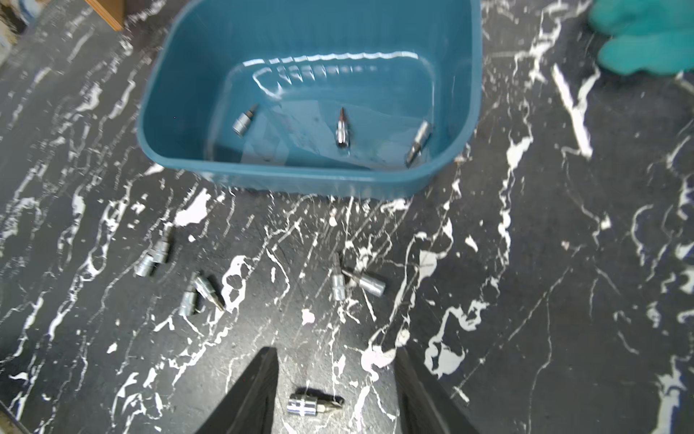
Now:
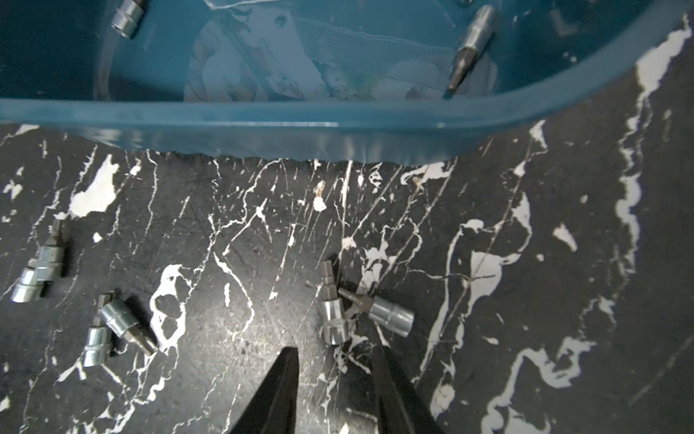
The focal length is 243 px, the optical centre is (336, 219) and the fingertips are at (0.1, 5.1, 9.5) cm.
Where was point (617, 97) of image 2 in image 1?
[497, 170]
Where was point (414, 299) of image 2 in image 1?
[386, 278]
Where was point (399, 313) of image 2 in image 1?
[376, 283]
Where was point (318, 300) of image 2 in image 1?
[329, 277]
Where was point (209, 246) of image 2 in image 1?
[263, 245]
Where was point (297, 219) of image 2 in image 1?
[319, 230]
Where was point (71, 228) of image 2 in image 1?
[174, 232]
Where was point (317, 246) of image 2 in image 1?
[331, 246]
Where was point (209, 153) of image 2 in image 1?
[269, 189]
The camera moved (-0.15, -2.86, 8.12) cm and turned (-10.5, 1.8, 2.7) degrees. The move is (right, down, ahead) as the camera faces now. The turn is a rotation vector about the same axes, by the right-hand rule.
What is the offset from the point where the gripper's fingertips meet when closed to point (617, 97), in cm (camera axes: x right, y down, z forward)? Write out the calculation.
In image 1: (497, 170)
Lens distortion: small
Corrected for the turn = (497, 170) rotated by (10.5, -1.8, -2.7) degrees = (492, 115)
Shift in x = 492 - 617 = -125 px
Pixels from centre = 492 - 336 = 156 px
Depth = (focal length * move right - pixels from centre * move ahead) / shift = (243 * (-0.15) - 156 * 8.12) / (-125) = (-36.45 - 1266.72) / (-125) = -1303.17 / (-125) = 10.4 cm
Right of the camera ~ 12.1 cm
Down from the camera ~ -4.9 cm
Offset = (right, down, depth) - fingertips = (12.1, -4.9, 10.4) - (0.1, 5.1, 9.5) = (12.0, -10.0, 0.9) cm
Between the fingers? no
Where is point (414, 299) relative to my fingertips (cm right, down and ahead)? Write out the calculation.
In image 1: (386, 278)
Lens distortion: small
Corrected for the turn = (386, 278) rotated by (10.5, -1.8, -2.7) degrees = (378, 230)
Shift in y = 230 - 299 = -69 px
Pixels from centre = 230 - 219 = 11 px
Depth = (focal length * move down - pixels from centre * move ahead) / shift = (243 * (-2.86) - 11 * 8.12) / (-69) = (-694.98 - 89.32) / (-69) = -784.3 / (-69) = 11.4 cm
Right of the camera ~ 3.7 cm
Down from the camera ~ 3.5 cm
Offset = (right, down, depth) - fingertips = (3.7, 3.5, 11.4) - (0.1, 5.1, 9.5) = (3.6, -1.6, 1.9) cm
Between the fingers? no
